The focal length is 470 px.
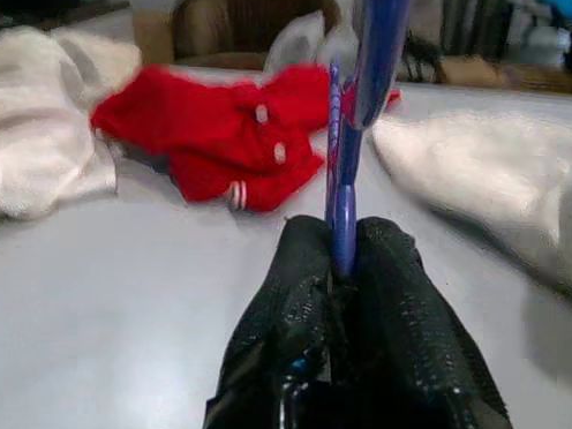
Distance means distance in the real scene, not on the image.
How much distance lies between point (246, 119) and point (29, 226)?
0.638ft

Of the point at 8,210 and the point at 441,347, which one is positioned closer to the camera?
the point at 441,347

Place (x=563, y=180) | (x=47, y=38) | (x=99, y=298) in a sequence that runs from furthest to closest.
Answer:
(x=47, y=38), (x=563, y=180), (x=99, y=298)

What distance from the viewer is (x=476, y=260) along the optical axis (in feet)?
1.147

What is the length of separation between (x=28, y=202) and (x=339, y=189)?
35.3cm

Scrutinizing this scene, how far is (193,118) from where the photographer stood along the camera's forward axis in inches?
16.01

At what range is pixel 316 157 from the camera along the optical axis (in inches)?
17.73

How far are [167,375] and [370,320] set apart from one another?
0.209 metres

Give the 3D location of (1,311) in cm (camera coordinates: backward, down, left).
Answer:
(-29.4, 5.9, 17.3)

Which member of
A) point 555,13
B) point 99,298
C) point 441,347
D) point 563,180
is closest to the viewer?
point 441,347

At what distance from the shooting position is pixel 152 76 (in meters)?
0.416

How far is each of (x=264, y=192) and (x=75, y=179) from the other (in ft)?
0.555

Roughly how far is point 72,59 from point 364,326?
60.9 centimetres

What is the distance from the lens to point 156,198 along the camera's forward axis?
0.412 meters

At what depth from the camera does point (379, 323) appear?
0.066 m

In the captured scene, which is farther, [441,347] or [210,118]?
[210,118]

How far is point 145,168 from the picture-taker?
459 millimetres

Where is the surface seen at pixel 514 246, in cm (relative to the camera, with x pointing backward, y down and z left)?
(-34.0, 2.3, -16.6)

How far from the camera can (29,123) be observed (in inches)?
16.93

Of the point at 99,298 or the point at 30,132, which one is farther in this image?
the point at 30,132

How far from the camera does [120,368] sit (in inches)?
10.05

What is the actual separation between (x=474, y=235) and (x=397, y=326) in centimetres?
34.1

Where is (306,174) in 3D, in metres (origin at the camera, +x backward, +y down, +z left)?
(-0.430, -0.037, -0.018)
